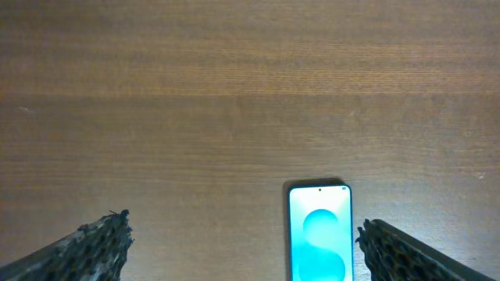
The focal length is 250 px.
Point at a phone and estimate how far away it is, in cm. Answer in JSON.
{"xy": [320, 203], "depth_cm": 29.5}
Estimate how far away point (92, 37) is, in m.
0.288
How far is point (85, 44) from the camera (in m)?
0.288
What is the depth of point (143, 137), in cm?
29.3
